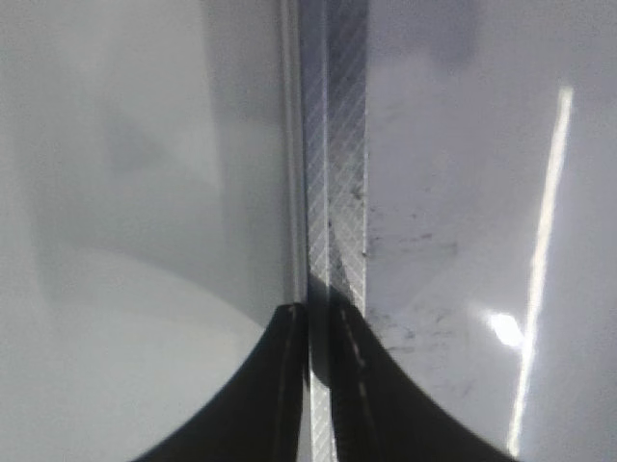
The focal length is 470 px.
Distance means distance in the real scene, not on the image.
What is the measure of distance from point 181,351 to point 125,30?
7.2 centimetres

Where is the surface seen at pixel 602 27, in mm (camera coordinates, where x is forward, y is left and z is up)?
(112, -69, 44)

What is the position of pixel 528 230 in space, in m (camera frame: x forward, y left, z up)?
(0.124, -0.057, -0.004)

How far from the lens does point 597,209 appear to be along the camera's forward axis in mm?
130

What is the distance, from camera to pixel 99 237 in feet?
0.329

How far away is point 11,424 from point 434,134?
0.383 feet

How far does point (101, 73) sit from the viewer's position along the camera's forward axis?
9.0 centimetres

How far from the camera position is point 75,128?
9.2cm

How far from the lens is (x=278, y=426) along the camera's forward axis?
69mm

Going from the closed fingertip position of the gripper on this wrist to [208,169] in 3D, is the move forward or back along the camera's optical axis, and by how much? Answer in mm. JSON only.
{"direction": "back", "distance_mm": 19}

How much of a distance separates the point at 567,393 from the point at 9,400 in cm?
15.7

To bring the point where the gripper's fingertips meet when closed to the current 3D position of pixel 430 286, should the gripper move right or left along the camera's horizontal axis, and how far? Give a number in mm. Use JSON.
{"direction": "right", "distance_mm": 29}

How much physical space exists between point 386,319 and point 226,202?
0.050 meters

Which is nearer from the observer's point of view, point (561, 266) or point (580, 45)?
point (580, 45)

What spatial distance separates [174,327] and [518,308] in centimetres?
9.2

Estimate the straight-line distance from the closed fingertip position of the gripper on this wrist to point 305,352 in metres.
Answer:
0.014

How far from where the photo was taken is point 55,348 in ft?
0.346

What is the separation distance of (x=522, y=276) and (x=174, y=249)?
91 mm

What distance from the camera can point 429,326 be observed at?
125 mm

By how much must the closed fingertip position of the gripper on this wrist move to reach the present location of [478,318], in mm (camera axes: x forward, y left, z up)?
(9, -44, 4)

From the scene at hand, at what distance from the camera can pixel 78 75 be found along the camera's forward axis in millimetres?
89

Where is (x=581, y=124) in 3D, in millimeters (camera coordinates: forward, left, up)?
(119, -68, 23)

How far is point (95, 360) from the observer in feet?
0.358

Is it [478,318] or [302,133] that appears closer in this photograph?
[302,133]
